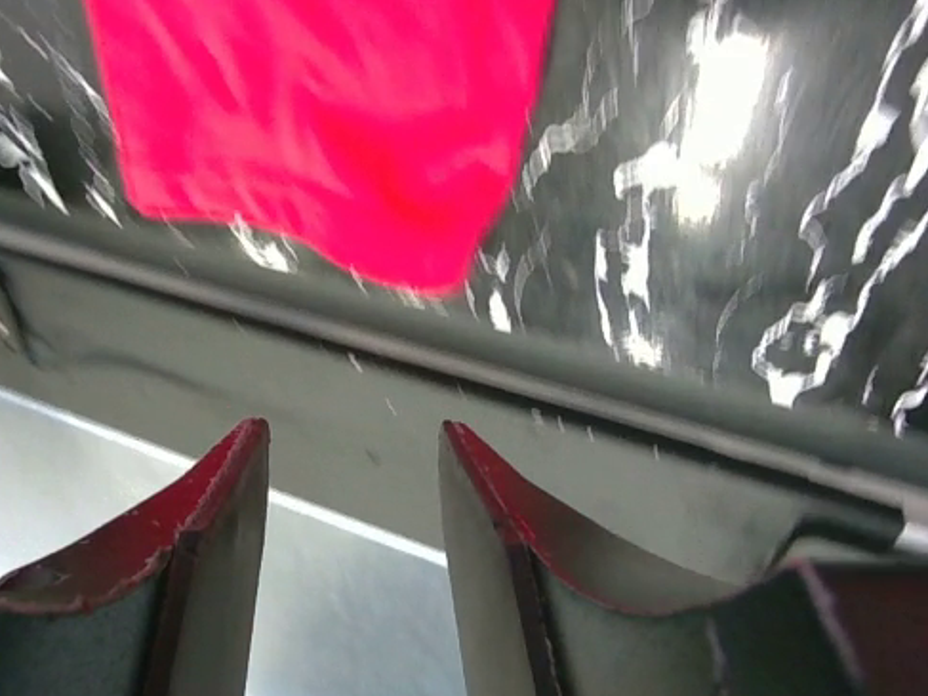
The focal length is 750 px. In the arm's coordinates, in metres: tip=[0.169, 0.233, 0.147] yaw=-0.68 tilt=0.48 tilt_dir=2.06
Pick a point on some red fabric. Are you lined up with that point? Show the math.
Red fabric: pixel (321, 44)
Going straight down, the gripper lands at: (540, 151)
Error right in the image ≈ -0.077 m
Error up in the image ≈ 0.028 m
Image right, in the arm's axes = (cos(yaw), sin(yaw)) = (cos(-0.68), sin(-0.68)) = (0.778, -0.629)
Image up, in the arm's axes = (-sin(yaw), cos(yaw)) = (0.629, 0.778)
Move = error right × image right + error up × image up = -0.077 × (0.778, -0.629) + 0.028 × (0.629, 0.778) = (-0.042, 0.070) m
New position = tip + move = (0.169, 0.233) + (-0.042, 0.070) = (0.127, 0.303) m
Distance to move = √((-0.042)² + 0.070²) = 0.082 m
Lined up (within 0.02 m)? 0.082 ≥ 0.02, so no
